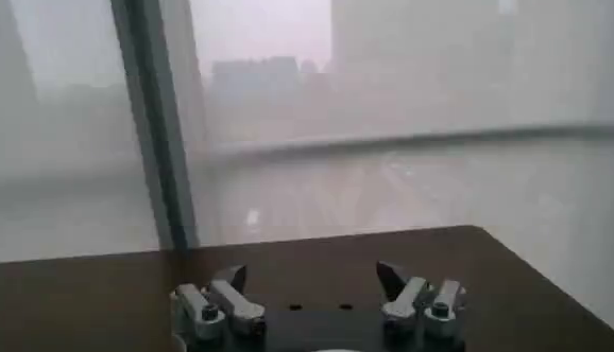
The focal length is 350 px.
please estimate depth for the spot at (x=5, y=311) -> 49.5cm
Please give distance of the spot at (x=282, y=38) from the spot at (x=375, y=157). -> 34.1cm
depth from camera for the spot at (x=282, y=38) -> 75.4cm
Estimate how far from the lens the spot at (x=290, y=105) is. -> 79.1cm
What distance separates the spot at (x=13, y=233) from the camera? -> 79.6cm
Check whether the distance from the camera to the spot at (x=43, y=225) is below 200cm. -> Yep
